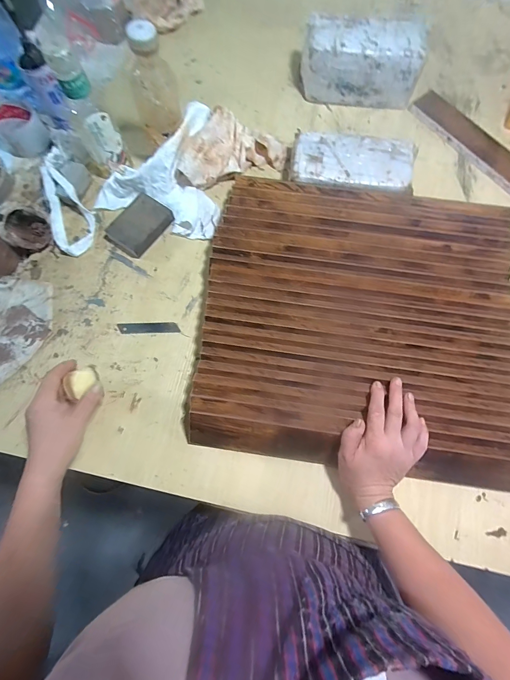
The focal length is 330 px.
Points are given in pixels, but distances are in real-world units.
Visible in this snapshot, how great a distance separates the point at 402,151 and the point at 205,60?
475 millimetres

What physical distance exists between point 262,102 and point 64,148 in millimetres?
404

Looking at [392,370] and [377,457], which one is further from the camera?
[392,370]

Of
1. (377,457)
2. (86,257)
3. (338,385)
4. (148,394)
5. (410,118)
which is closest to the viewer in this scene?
(377,457)

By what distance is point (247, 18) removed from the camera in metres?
0.748

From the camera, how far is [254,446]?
1.509ft

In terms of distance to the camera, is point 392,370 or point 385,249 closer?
point 392,370

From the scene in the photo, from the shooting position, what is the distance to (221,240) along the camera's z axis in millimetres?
518

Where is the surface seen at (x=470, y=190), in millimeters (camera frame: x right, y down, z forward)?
(411, -285, 619)

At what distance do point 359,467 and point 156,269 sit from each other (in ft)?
1.461

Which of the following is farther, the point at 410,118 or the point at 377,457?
the point at 410,118

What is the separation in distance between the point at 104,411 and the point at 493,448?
554mm

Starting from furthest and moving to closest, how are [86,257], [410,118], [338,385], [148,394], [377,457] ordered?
[410,118]
[86,257]
[148,394]
[338,385]
[377,457]

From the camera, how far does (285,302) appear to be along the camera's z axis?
0.491 metres

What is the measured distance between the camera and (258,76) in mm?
696

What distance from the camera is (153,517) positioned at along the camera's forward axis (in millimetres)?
1262

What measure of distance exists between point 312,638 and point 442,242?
0.538 meters

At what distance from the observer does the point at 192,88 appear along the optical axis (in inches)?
26.70

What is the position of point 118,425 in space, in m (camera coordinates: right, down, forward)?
(-0.205, 0.129, 0.489)

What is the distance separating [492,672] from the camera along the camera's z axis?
0.811 ft

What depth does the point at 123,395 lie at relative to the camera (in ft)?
1.650

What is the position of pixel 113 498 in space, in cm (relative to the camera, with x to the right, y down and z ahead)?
(-54.0, 60.3, 124.0)

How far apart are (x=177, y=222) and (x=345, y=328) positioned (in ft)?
1.147
